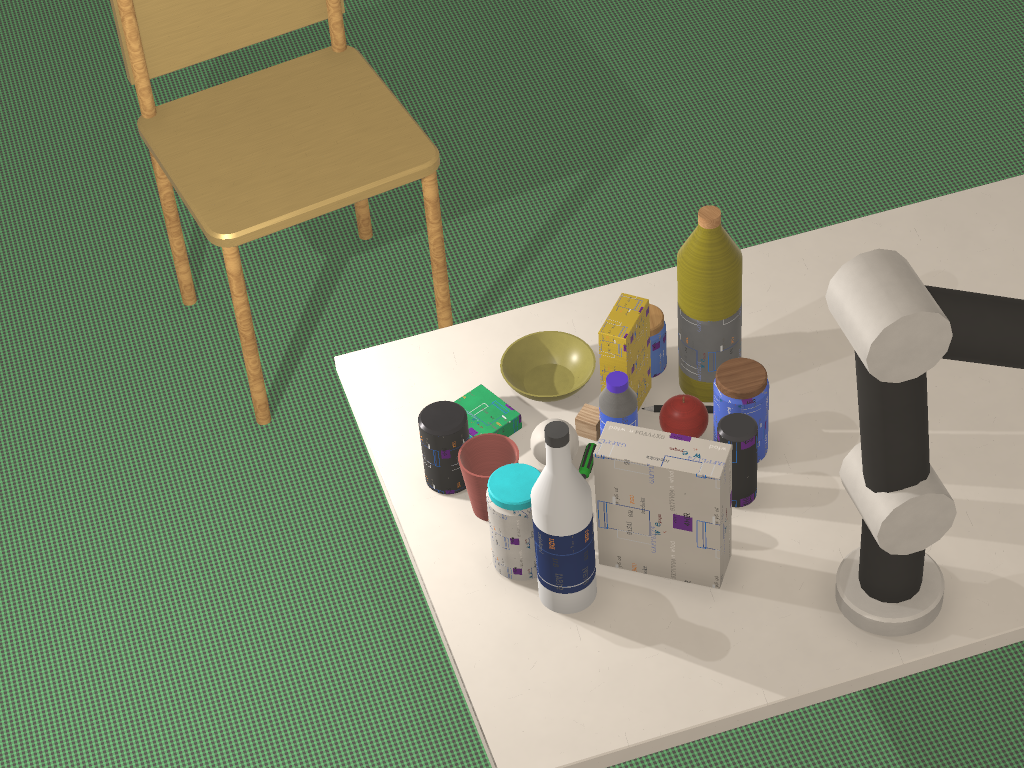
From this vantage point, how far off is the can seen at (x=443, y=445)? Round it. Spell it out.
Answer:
ten feet
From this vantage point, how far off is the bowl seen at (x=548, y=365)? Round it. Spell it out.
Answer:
eleven feet
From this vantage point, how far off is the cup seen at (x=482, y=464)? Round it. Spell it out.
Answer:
ten feet
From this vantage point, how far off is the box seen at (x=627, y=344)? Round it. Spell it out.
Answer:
ten feet
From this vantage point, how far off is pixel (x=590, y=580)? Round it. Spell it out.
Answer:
ten feet
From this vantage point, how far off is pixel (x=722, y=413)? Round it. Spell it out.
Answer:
ten feet
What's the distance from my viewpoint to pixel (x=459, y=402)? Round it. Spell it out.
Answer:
ten feet
